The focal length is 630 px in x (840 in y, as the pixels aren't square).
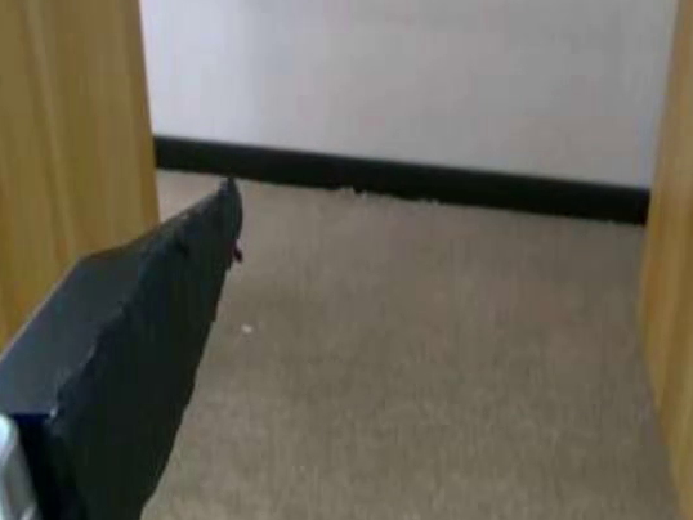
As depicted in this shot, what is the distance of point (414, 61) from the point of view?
974 millimetres

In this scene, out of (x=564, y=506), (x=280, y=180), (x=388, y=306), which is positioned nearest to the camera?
(x=564, y=506)

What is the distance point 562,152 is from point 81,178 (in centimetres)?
66.5

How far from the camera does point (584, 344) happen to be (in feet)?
2.38

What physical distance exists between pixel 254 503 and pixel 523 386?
0.972 feet

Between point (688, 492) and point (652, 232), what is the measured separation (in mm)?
279

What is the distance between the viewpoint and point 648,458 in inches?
23.00

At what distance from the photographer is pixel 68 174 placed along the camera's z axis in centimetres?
67.3

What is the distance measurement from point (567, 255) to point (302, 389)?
0.43 metres

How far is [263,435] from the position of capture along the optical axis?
2.101 ft

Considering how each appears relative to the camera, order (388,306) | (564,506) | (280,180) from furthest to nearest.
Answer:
(280,180)
(388,306)
(564,506)

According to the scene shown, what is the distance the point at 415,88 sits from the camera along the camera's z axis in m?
0.99

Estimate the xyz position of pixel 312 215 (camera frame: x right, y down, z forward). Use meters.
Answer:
(-0.050, -0.054, 1.006)

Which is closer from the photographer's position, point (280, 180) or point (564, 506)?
point (564, 506)

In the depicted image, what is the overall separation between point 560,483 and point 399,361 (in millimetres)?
217

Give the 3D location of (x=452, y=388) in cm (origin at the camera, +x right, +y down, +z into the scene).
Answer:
(11.8, 10.5, 68.3)

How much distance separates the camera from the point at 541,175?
970 mm

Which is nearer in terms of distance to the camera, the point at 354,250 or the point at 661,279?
the point at 661,279

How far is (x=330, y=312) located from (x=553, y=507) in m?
0.34

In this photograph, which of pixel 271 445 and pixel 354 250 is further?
pixel 354 250

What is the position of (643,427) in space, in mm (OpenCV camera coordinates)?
(308, 133, 618)

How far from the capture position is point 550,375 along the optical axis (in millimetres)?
689

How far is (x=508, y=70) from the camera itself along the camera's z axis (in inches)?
36.77
